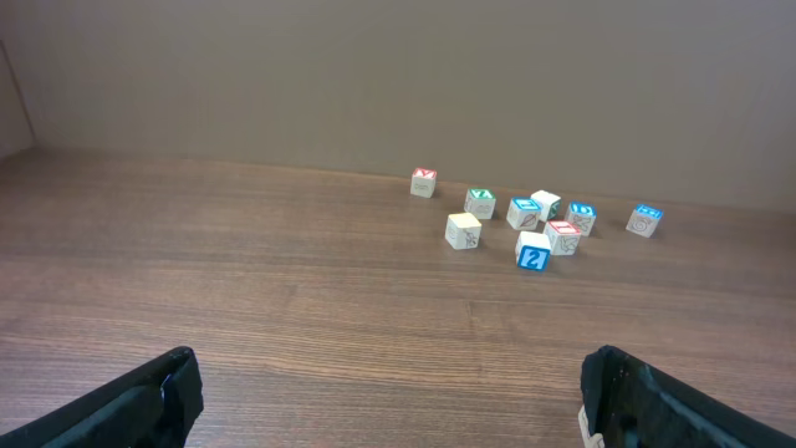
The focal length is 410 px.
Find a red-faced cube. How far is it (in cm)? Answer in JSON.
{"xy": [562, 232], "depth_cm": 46.1}
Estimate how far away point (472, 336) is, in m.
0.343
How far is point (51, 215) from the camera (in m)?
0.432
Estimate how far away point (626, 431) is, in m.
0.084
